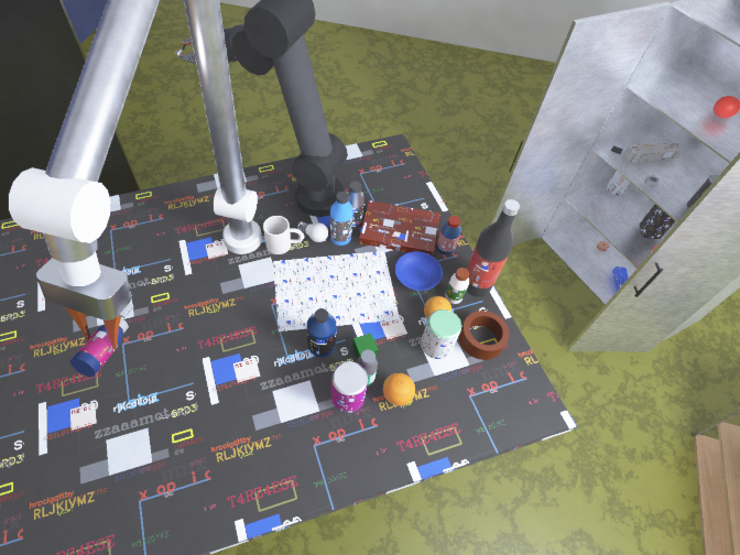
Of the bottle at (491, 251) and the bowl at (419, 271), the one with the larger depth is the bowl.
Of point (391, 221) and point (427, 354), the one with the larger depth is point (391, 221).
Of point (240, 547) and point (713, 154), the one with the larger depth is point (713, 154).
